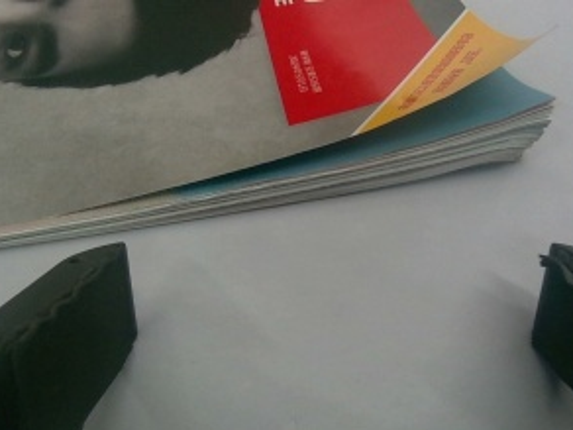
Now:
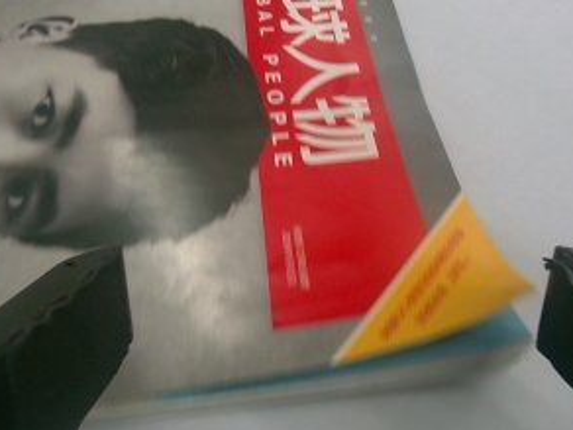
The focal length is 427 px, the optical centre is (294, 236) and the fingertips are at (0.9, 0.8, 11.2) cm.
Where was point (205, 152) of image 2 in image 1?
out of view
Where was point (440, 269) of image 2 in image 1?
[453, 60]
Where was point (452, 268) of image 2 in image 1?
[464, 56]
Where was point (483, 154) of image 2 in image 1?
out of view
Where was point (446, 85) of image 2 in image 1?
out of view
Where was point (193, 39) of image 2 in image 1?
out of view
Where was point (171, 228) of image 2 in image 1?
[176, 62]
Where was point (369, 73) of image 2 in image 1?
out of view
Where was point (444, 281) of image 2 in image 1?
[458, 65]
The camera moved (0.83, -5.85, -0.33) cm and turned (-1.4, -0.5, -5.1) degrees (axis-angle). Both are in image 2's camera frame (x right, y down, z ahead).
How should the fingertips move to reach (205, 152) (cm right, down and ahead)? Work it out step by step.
Match in image 1: out of view, so can't triangulate
Estimated depth ≈ 14.8 cm
Right of the camera = (x - centre x) × depth / focal length = (205 - 294) × 14.8 / 427 = -3.1 cm
Down from the camera = (y - centre y) × depth / focal length = (152 - 236) × 14.8 / 427 = -2.9 cm
Offset = (right, down, depth) - fingertips = (-3.1, -2.9, 14.8) - (0.9, 0.8, 11.2) = (-4.0, -3.7, 3.6) cm
Between the fingers? no
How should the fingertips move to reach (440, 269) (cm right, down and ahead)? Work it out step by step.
Match in image 1: (453, 60)
Lens distortion: small
Without the rotation = (453, 60) rotated by (1.4, 0.5, 5.1) degrees = (475, 62)
Disparity in y = 62 - 269 = -207 px
Pixels from centre = 62 - 236 = -174 px
Depth = (focal length × move down - pixels from centre × move ahead) / disparity = (427 × (-5.85) - (-174) × (-0.33)) / (-207) = (-2497.95 - 57.42) / (-207) = -2555.37 / (-207) = 12.3 cm
Right of the camera = (x - centre x) × depth / focal length = (440 - 294) × 12.3 / 427 = 4.2 cm
Down from the camera = (y - centre y) × depth / focal length = (269 - 236) × 12.3 / 427 = 1.0 cm
Offset = (right, down, depth) - fingertips = (4.2, 1.0, 12.3) - (0.9, 0.8, 11.2) = (3.3, 0.2, 1.1) cm
Between the fingers? maybe
